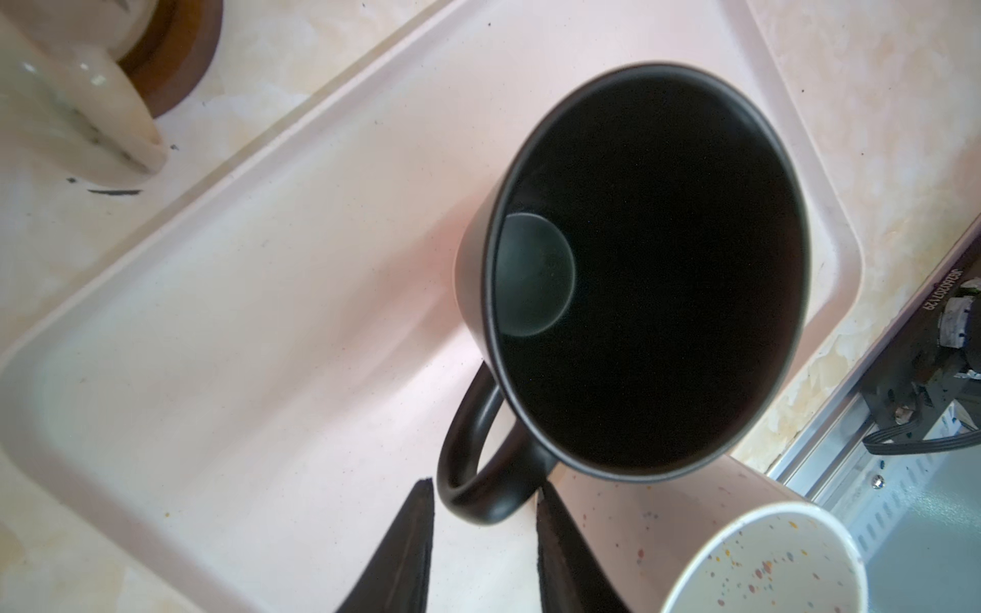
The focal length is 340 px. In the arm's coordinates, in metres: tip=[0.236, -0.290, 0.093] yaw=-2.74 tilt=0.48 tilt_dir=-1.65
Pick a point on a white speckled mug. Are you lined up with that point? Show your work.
White speckled mug: at (713, 541)
Going straight down, the gripper lands at: (480, 498)
Gap right in the image ~ 0.065 m
Gap up in the image ~ -0.013 m
Image right, in the arm's axes = (cos(yaw), sin(yaw)) = (cos(-2.74), sin(-2.74)) = (-0.920, -0.391)
Image up, in the arm's axes = (-sin(yaw), cos(yaw)) = (0.391, -0.920)
Move = gap right * image right + gap up * image up = 0.065 * (-0.920, -0.391) + (-0.013) * (0.391, -0.920) = (-0.065, -0.013) m
New position = tip + move = (0.236, -0.290) + (-0.065, -0.013) = (0.171, -0.303) m
Distance to move = sqrt((-0.065)**2 + (-0.013)**2) = 0.066 m
Lined up (within 0.02 m)? 0.066 >= 0.02, so no
